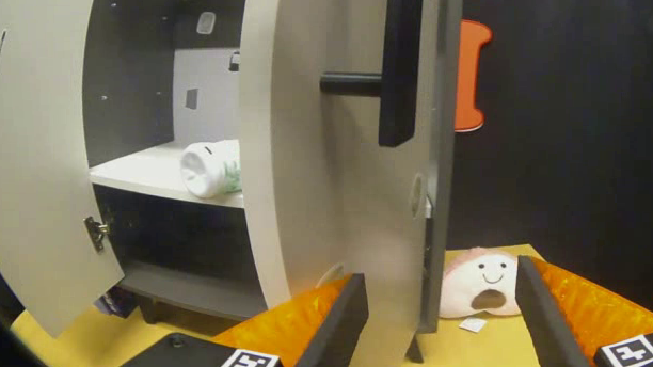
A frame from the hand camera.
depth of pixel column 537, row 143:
81.8cm
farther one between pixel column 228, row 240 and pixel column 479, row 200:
pixel column 479, row 200
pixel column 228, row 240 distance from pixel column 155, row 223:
16.4cm
